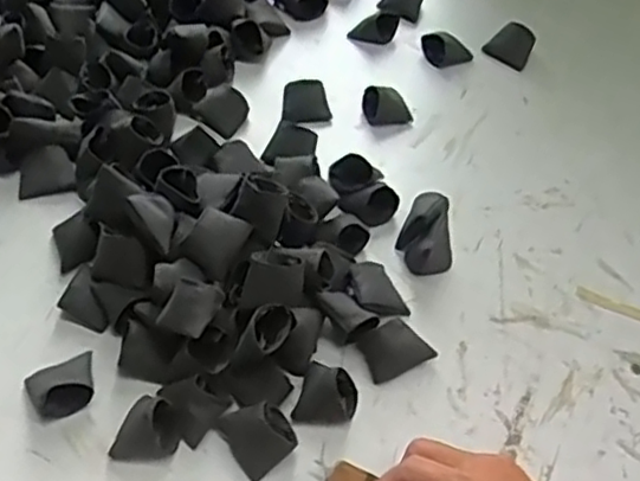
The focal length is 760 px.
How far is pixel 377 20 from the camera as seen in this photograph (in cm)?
71.8

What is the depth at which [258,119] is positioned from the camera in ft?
2.166

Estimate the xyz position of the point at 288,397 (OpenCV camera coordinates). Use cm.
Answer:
(-2.1, 10.1, 49.0)

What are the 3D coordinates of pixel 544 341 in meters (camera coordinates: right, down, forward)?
(0.154, 0.069, 0.523)

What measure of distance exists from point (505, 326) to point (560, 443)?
88 millimetres

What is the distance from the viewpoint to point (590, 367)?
0.510 meters

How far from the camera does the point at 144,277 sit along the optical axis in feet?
1.649

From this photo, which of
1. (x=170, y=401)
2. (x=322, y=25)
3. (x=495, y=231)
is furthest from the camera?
(x=322, y=25)

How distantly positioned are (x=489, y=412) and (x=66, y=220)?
33.0 cm

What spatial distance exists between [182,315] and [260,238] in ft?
0.264

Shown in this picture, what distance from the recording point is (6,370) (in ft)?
1.618

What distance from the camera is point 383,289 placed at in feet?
1.728

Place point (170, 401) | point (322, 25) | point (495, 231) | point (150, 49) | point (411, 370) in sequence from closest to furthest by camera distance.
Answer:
point (170, 401), point (411, 370), point (495, 231), point (150, 49), point (322, 25)

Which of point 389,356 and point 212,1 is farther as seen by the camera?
point 212,1

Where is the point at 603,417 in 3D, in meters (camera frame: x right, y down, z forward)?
(0.181, 0.113, 0.487)

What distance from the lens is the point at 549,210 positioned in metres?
0.600

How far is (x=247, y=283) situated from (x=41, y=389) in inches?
5.72

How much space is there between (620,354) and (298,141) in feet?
0.950

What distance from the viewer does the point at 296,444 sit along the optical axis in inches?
17.75

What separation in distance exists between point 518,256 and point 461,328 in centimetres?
8.0

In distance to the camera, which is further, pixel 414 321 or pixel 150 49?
pixel 150 49

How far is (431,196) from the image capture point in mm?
567

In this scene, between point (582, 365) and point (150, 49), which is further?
point (150, 49)
